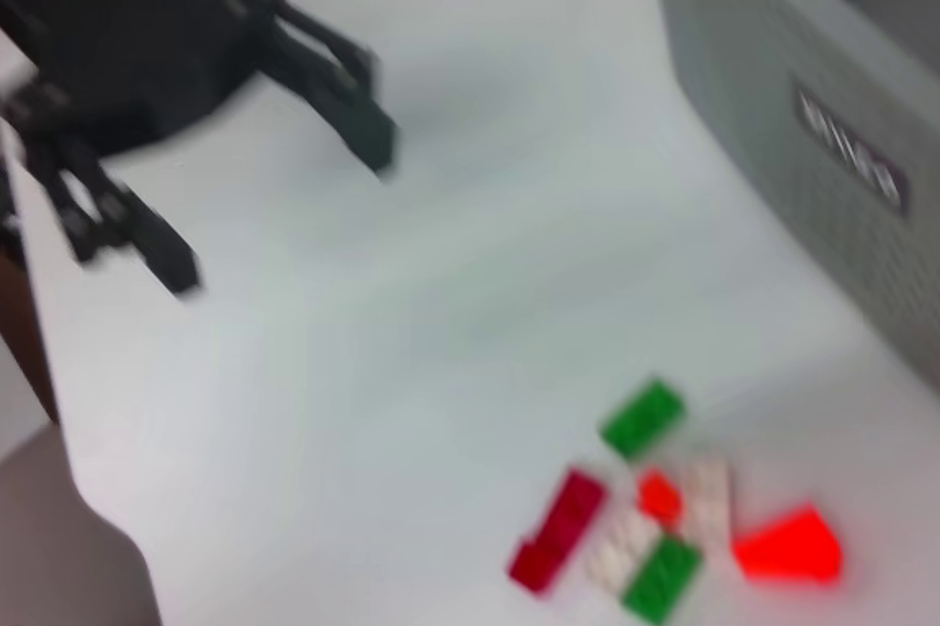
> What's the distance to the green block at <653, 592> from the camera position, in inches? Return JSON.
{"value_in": 13.5}
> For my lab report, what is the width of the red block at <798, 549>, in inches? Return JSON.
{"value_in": 0.8}
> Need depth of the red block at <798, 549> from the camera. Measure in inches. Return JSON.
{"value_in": 12.9}
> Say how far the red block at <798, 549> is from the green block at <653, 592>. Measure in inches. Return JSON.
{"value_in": 2.0}
